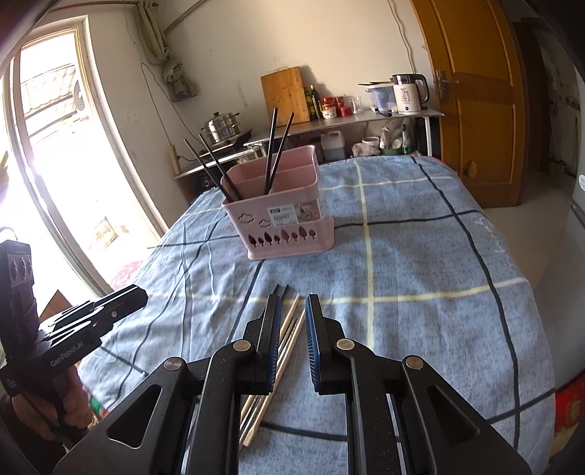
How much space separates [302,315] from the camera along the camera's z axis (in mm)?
258

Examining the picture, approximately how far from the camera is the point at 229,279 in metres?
0.352

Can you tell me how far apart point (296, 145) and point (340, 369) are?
1645mm

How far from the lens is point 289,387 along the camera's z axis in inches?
7.65

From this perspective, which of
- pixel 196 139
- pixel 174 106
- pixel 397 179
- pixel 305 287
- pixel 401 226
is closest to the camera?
pixel 305 287

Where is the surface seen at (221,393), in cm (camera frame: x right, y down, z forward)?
(-2.0, 4.4, 5.3)

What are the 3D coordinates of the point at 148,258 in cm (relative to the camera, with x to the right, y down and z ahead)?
(-37.8, 3.6, 51.0)

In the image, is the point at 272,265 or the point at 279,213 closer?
the point at 279,213

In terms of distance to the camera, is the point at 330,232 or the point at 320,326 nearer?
the point at 320,326

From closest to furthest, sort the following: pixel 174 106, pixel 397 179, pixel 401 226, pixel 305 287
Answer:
pixel 305 287 → pixel 401 226 → pixel 397 179 → pixel 174 106

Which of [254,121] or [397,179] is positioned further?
[254,121]

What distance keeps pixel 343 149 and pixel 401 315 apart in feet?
4.850

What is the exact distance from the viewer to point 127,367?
0.249 meters

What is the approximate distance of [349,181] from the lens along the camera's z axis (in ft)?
1.646

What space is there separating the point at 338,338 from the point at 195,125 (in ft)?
6.836

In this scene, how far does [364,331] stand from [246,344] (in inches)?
7.03

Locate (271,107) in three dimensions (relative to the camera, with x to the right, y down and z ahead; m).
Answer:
(-0.147, -1.024, 1.452)

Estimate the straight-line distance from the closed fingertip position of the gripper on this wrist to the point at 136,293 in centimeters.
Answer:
14.5

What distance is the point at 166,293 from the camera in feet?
1.223

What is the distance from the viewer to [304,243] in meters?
0.346

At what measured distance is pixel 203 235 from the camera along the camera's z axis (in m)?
0.502

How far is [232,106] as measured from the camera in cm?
153.1

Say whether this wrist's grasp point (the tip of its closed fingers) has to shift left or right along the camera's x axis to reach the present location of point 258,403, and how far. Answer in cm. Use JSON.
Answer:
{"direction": "left", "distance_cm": 3.4}

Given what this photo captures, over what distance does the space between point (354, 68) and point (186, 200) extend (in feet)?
5.295

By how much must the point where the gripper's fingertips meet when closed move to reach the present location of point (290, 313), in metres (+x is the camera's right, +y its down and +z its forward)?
(-0.002, 0.047, 0.138)

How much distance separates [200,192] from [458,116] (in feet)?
6.327

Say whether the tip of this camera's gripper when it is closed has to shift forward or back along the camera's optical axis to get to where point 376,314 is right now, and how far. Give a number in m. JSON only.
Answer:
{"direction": "forward", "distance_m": 0.100}
